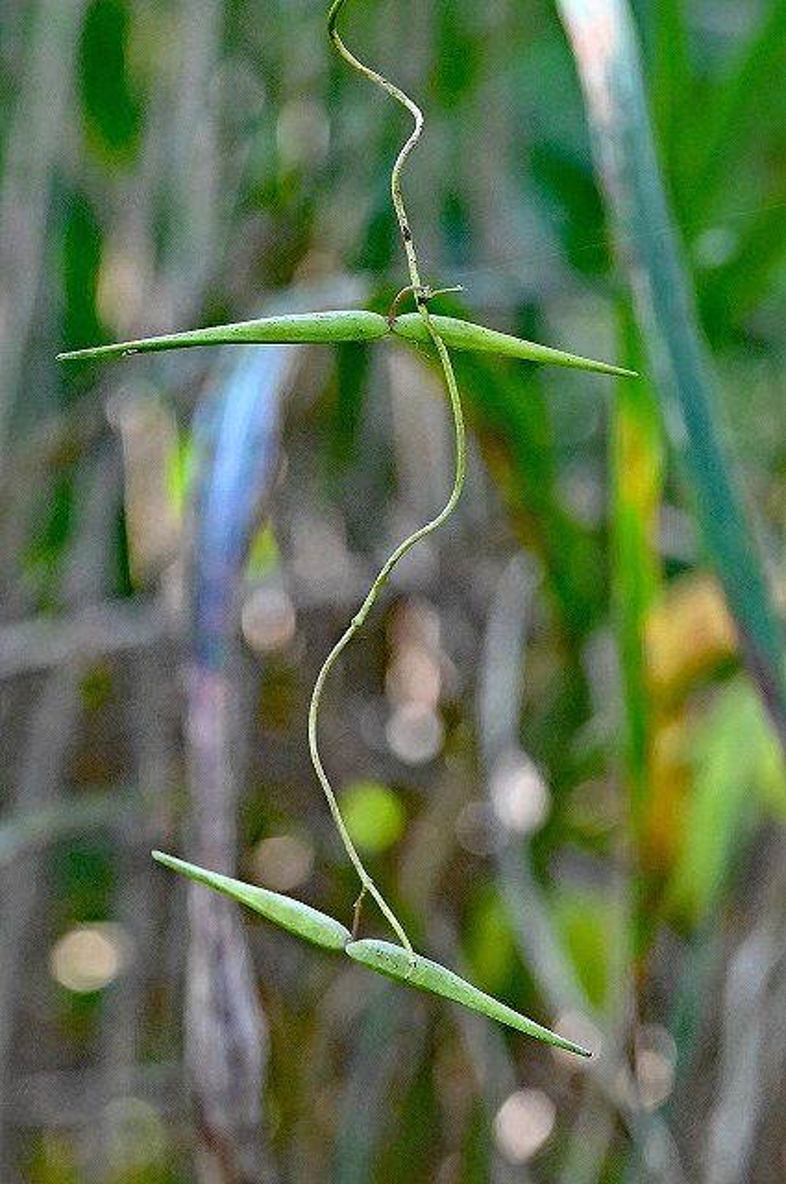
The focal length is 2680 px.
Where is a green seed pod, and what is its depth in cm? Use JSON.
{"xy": [257, 332], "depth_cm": 44.0}
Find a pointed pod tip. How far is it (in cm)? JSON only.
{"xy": [448, 988], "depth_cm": 46.0}
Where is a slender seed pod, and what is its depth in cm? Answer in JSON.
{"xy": [352, 332], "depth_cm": 45.8}
